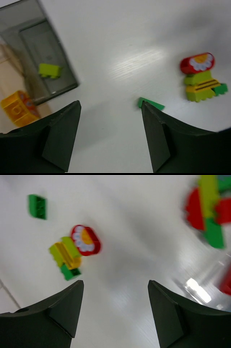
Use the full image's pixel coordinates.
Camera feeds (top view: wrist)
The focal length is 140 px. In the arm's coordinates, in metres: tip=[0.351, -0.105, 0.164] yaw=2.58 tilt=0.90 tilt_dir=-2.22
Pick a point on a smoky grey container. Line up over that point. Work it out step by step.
Smoky grey container: at (32, 39)
Spot straight below the gripper: (106, 97)
Gap right in the image ≈ -0.146 m
Gap up in the image ≈ 0.118 m
Image right, in the arm's axes = (cos(yaw), sin(yaw)) = (cos(2.58), sin(2.58)) = (-0.846, 0.533)
Image up, in the arm's axes = (-sin(yaw), cos(yaw)) = (-0.533, -0.846)
Move = gap right × image right + gap up × image up = -0.146 × (-0.846, 0.533) + 0.118 × (-0.533, -0.846) = (0.061, -0.178) m
Target = tip + move = (0.351, -0.105) + (0.061, -0.178) = (0.412, -0.283) m
Distance to move = √(0.061² + (-0.178)²) = 0.188 m
Already lined up (within 0.02 m)? 0.188 ≥ 0.02, so no
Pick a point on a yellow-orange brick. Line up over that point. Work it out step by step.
Yellow-orange brick: at (16, 108)
Spot straight below the gripper: (106, 97)
Gap right in the image ≈ -0.158 m
Gap up in the image ≈ -0.014 m
Image right, in the arm's axes = (cos(yaw), sin(yaw)) = (cos(2.58), sin(2.58)) = (-0.846, 0.533)
Image up, in the arm's axes = (-sin(yaw), cos(yaw)) = (-0.533, -0.846)
Move = gap right × image right + gap up × image up = -0.158 × (-0.846, 0.533) + (-0.014) × (-0.533, -0.846) = (0.141, -0.072) m
Target = tip + move = (0.351, -0.105) + (0.141, -0.072) = (0.492, -0.177) m
Distance to move = √(0.141² + (-0.072)²) = 0.158 m
Already lined up (within 0.02 m)? 0.158 ≥ 0.02, so no
